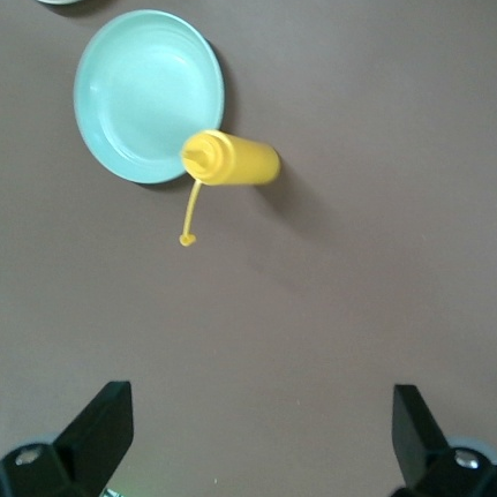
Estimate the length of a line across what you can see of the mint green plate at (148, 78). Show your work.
Actual size ≈ 19.9 cm
Edge pixels: (96, 159), (196, 30)
Size in pixels = √((196 − 96)² + (159 − 30)²) = 163 px
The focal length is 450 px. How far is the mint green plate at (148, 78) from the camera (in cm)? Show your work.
Distance = focal length × actual size ÷ size in pixels = 450 × 19.9 ÷ 163 = 54.9 cm
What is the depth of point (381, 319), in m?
0.500
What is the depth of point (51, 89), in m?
0.588
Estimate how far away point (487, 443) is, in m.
0.485
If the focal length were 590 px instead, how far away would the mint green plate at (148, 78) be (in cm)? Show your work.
Distance = focal length × actual size ÷ size in pixels = 590 × 19.9 ÷ 163 = 72.0 cm
